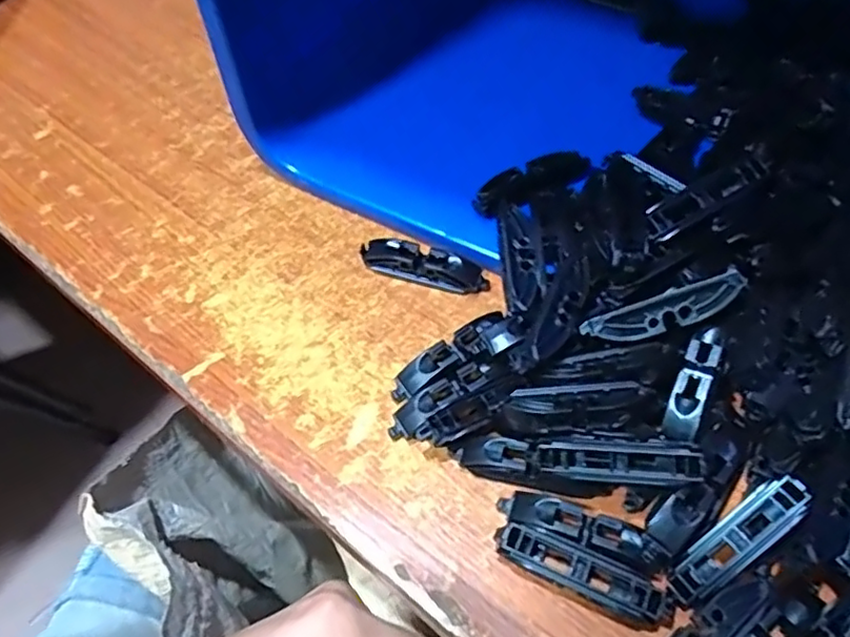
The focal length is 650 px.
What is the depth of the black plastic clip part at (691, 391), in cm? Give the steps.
Edge pixels: (713, 328), (674, 439)
True size ≈ 5.9 cm
Size in the image = √((713 - 674)² + (439 - 328)²) = 118 px
Distance from the camera = focal length × true size / size in the image = 650 × 5.9 / 118 = 32.5 cm
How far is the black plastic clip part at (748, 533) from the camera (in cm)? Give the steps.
Edge pixels: (674, 597), (803, 483)
True size ≈ 7.9 cm
Size in the image = √((803 - 674)² + (597 - 483)²) = 172 px
Distance from the camera = focal length × true size / size in the image = 650 × 7.9 / 172 = 29.9 cm
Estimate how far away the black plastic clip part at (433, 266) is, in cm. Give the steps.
Edge pixels: (359, 249), (489, 283)
True size ≈ 8.4 cm
Size in the image = √((489 - 359)² + (283 - 249)²) = 134 px
Distance from the camera = focal length × true size / size in the image = 650 × 8.4 / 134 = 40.7 cm
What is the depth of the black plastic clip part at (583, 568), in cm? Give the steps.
Edge pixels: (497, 531), (670, 618)
True size ≈ 9.1 cm
Size in the image = √((670 - 497)² + (618 - 531)²) = 194 px
Distance from the camera = focal length × true size / size in the image = 650 × 9.1 / 194 = 30.5 cm
